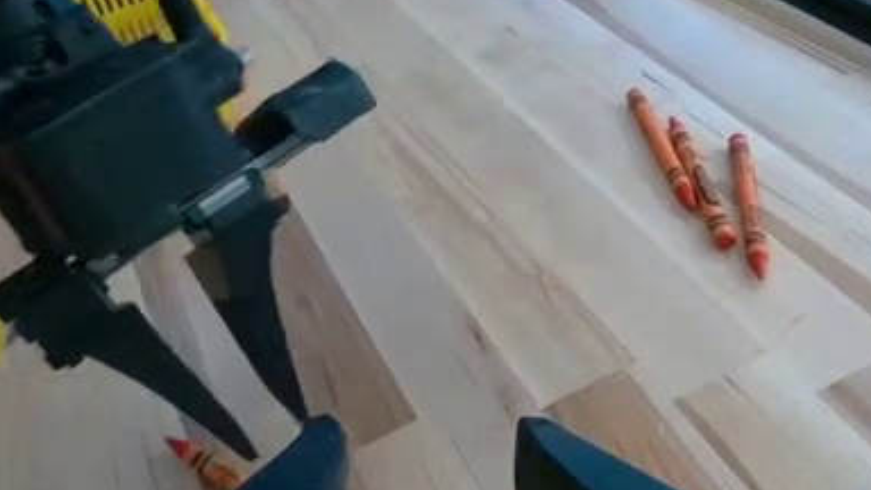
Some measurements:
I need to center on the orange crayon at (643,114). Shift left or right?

Right for the orange crayon at (643,114).

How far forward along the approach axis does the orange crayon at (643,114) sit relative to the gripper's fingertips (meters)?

The orange crayon at (643,114) is 0.299 m ahead.

